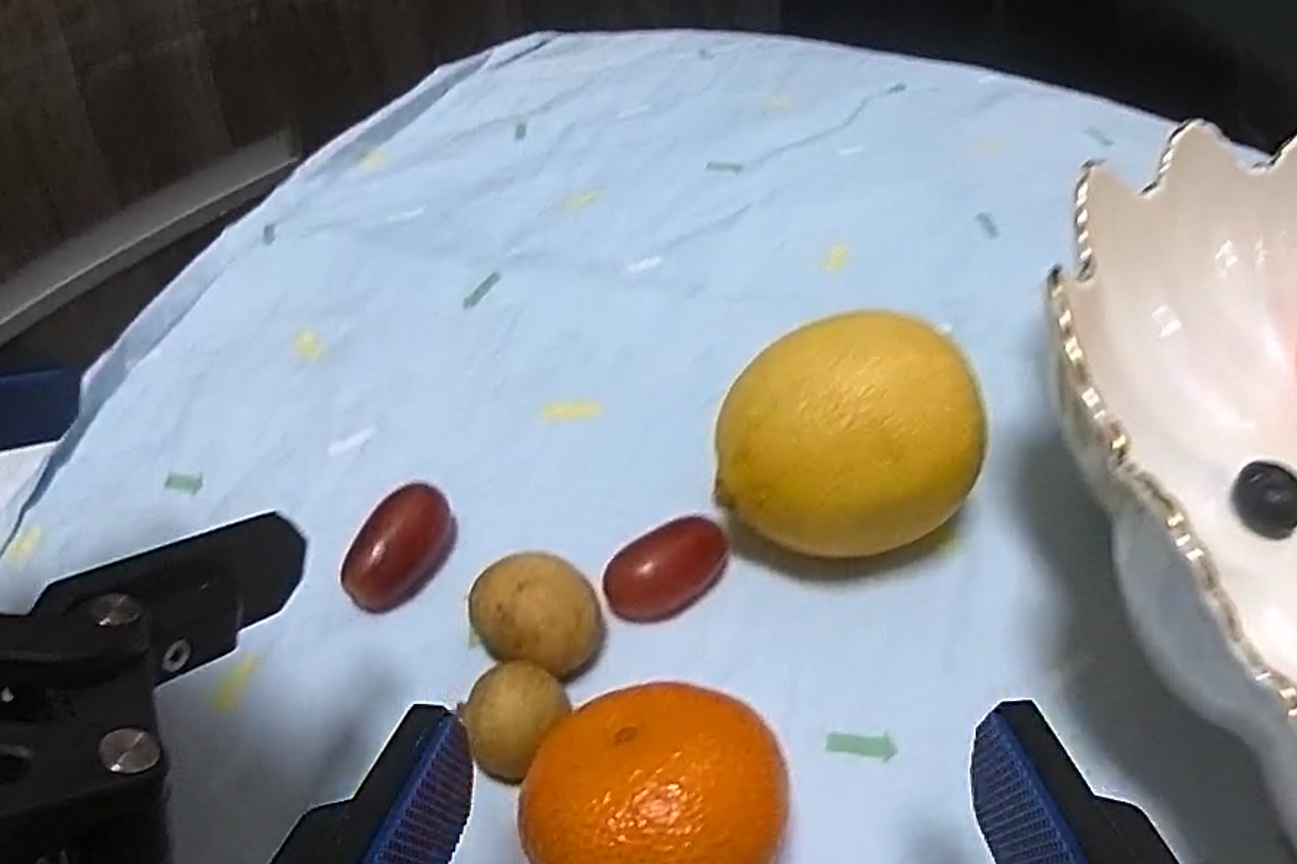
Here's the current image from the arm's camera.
In which direction, leftward or rightward from the camera, would a sideways sweep of the yellow lemon bring it into contact with the blueberry?
rightward
After an up-down flip of the picture, where would the blueberry sit relative to the yellow lemon: left or right?
right
With the camera turning leftward, would whatever is at the centre of the current view leave the shot later or earlier than the white scalloped bowl at (x=1171, y=581)?
later
If the camera swivels sideways, in which direction, right or left, does the white scalloped bowl at (x=1171, y=581) get centred before it is lost?
right
